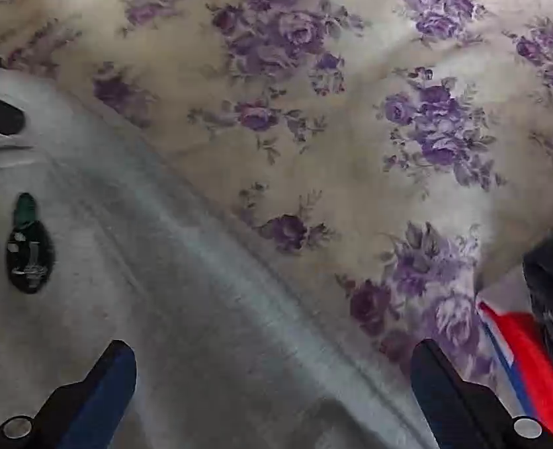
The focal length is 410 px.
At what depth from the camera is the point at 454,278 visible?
4.44 inches

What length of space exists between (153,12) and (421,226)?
0.463ft

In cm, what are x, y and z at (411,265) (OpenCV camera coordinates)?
(4.0, 1.2, 11.6)

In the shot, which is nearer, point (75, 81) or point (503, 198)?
point (503, 198)

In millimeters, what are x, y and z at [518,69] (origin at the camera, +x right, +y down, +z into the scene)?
(92, -59, 127)

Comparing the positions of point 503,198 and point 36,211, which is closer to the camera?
point 503,198

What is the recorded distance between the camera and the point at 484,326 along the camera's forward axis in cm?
10.7

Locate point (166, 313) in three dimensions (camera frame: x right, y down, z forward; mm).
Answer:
(-38, 30, 134)

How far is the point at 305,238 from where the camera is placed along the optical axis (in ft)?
0.407

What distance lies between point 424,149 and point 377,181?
0.78 inches

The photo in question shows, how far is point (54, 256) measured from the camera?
0.146 metres

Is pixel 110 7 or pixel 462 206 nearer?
pixel 462 206

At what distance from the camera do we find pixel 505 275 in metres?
0.110

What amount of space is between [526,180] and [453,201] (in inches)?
1.13

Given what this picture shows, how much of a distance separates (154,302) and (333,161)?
77 millimetres

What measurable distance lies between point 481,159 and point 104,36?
162 millimetres

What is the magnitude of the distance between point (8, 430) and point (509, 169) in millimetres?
155

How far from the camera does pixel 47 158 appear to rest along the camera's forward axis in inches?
6.12

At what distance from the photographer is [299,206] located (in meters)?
0.127

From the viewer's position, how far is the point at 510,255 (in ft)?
0.365

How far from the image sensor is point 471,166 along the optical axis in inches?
4.78
